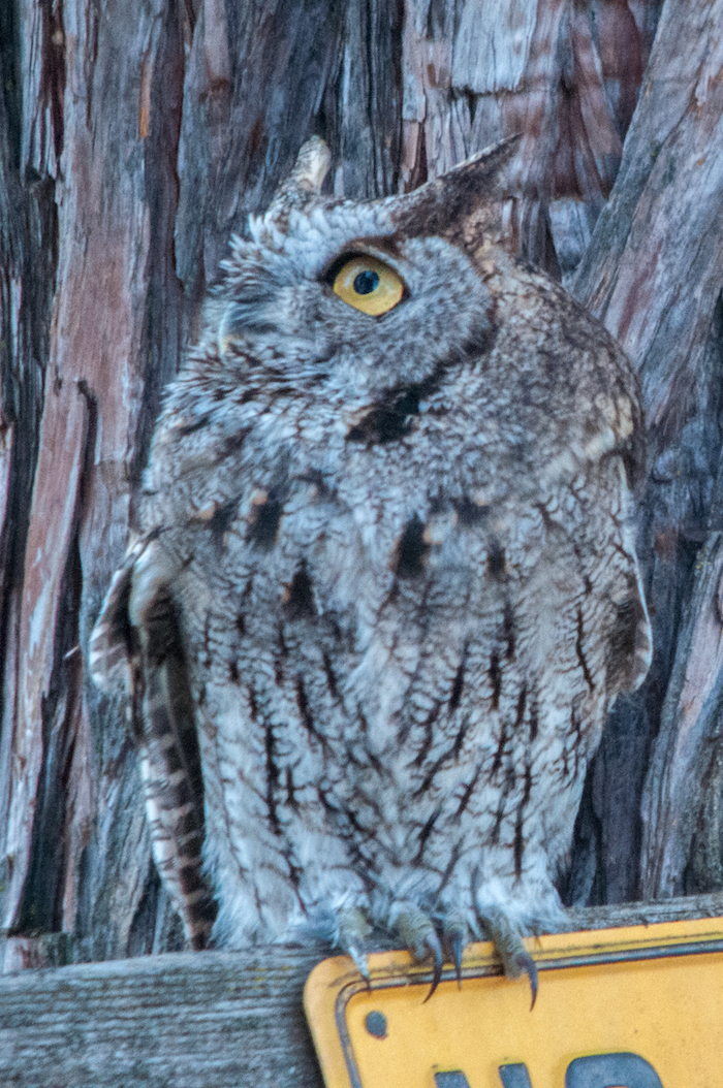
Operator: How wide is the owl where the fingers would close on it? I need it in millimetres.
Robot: 112
